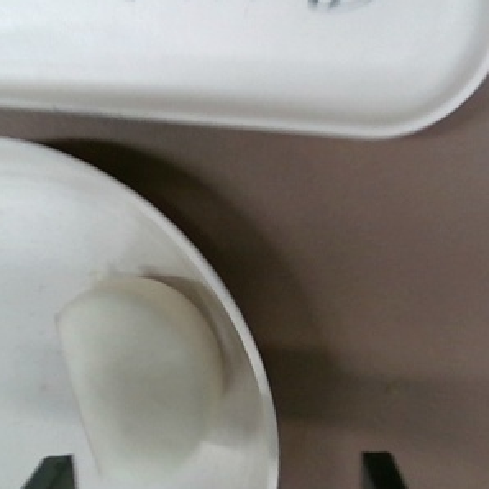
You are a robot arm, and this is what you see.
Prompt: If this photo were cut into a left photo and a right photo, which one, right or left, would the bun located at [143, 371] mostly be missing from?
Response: Right.

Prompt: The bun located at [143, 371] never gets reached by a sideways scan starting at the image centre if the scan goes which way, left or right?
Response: Right.

